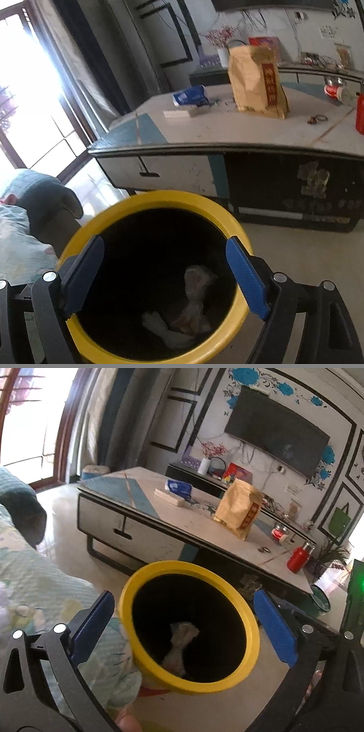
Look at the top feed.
Tell me the distance between the camera and the white scrap near (166, 329).
Answer:
Approximately 27.7 cm.
Could you tell me how far apart the bag near (195, 298) and the white scrap near (166, 329) really are?
Answer:
Approximately 8.5 cm.
Guess how far the bag near (195, 298) is from the lens.
Answer:
Approximately 31.6 cm.
Is it the spot at pixel (124, 115) or the spot at pixel (215, 127) that's closer to the camera?
Answer:
The spot at pixel (215, 127).
In this image, which is closer: the spot at pixel (75, 160) or the spot at pixel (300, 277)?
Answer:
The spot at pixel (300, 277).
Would you say the spot at pixel (36, 55) or the spot at pixel (259, 65) is farther from the camera?
Answer:
The spot at pixel (36, 55).
What's the range from the camera to the spot at pixel (255, 78)?
Answer:
Approximately 50.2 cm.
